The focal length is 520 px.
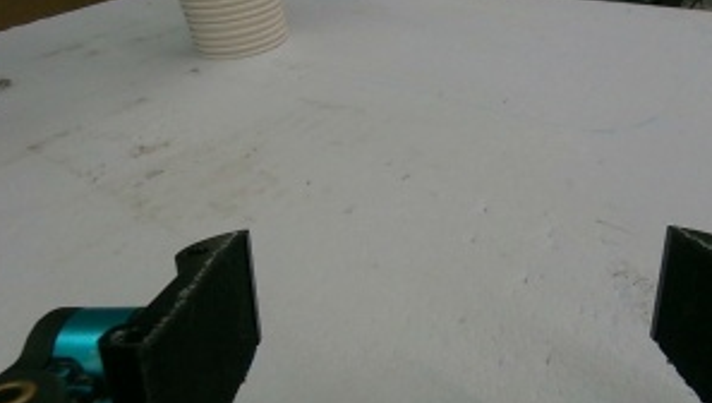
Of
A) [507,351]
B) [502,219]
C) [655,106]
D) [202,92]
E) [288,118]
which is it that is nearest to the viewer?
[507,351]

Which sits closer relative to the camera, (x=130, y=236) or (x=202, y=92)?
(x=130, y=236)

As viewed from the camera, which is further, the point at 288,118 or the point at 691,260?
the point at 288,118

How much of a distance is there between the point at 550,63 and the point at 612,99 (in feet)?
0.19

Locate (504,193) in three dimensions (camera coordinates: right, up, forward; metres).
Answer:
(0.062, 0.003, 0.213)

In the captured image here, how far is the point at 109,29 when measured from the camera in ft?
1.66

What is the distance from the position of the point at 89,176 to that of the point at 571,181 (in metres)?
0.23

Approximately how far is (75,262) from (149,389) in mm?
174

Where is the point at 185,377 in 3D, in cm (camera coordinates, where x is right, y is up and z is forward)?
(-2.4, -2.5, 7.4)

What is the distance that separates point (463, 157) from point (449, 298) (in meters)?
0.09

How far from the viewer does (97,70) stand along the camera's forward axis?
414 mm

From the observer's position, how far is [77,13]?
0.58 metres

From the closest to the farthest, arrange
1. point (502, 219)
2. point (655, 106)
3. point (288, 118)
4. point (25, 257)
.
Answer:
1. point (502, 219)
2. point (25, 257)
3. point (655, 106)
4. point (288, 118)

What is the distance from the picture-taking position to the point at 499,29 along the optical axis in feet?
1.23

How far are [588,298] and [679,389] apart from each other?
0.04 metres

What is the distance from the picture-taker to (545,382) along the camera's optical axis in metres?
0.14

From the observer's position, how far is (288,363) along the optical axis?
6.24 inches

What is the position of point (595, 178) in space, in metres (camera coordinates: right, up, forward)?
(0.101, 0.010, 0.212)

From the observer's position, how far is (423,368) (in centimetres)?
14.9

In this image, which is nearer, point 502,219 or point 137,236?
point 502,219

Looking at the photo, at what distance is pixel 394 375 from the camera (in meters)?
0.15

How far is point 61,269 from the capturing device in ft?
0.70

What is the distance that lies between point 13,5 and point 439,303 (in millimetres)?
1849
